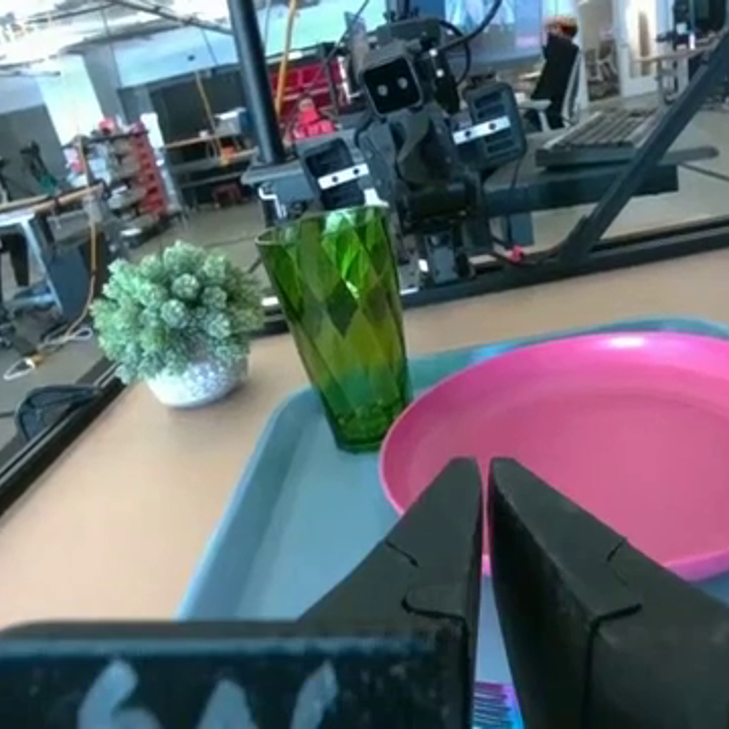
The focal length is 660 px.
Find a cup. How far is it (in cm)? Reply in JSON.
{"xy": [329, 252], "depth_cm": 41.7}
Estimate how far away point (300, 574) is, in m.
0.36
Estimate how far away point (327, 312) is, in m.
0.43
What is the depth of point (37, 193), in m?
4.52
